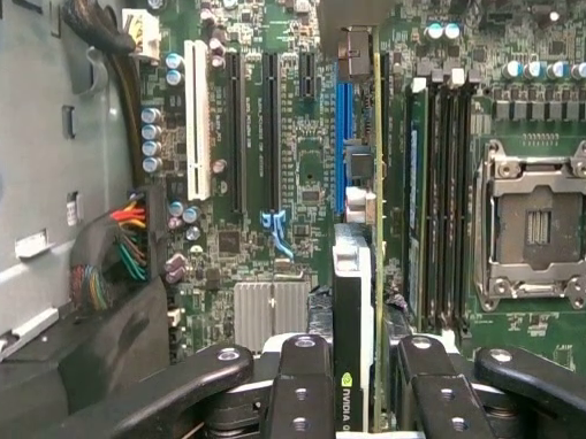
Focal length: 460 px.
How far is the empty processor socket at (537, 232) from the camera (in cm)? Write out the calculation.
Physical span ≈ 8.3 cm
Edges: (537, 296), (538, 157)
Apparent span = √((538 - 537)² + (296 - 157)²) = 139 px
Depth = focal length × physical span / apparent span = 460 × 8.3 / 139 = 27.5 cm
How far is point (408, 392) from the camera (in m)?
0.092
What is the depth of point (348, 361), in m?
0.123
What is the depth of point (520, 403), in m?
0.093
